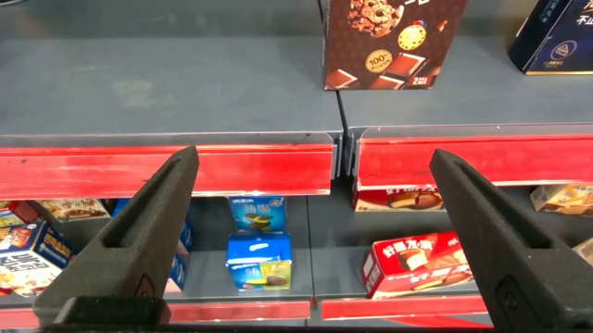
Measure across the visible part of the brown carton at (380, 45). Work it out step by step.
Actual span ≈ 9.1 cm
Edge pixels: (324, 45), (449, 45)
Apparent span = 449 - 324 = 125 px
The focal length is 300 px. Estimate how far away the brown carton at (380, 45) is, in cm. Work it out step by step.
Depth = focal length * actual span / apparent span = 300 * 9.1 / 125 = 21.8 cm
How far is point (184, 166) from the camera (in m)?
0.107
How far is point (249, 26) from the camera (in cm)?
31.4
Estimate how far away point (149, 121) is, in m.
0.228
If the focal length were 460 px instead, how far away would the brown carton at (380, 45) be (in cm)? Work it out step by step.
Depth = focal length * actual span / apparent span = 460 * 9.1 / 125 = 33.5 cm
